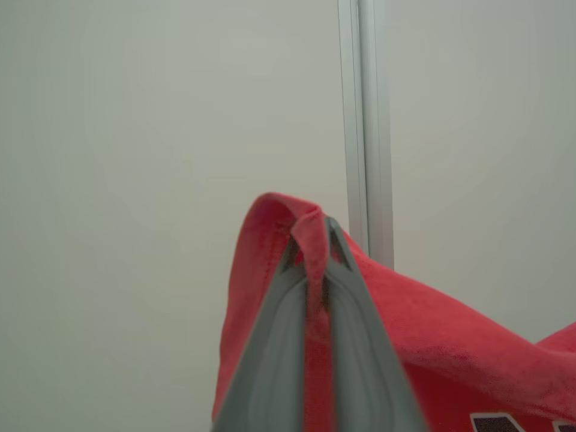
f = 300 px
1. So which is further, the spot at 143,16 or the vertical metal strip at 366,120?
Probably the vertical metal strip at 366,120.
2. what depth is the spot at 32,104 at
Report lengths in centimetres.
Roughly 32.9 cm from the viewpoint.
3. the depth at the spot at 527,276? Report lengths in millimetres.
That's 448 mm.
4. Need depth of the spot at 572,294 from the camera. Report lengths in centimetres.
47.1 cm or so.
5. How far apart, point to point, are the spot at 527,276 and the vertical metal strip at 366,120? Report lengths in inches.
Straight line: 15.0 in.
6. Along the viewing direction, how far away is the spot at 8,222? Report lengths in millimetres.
Looks like 329 mm.
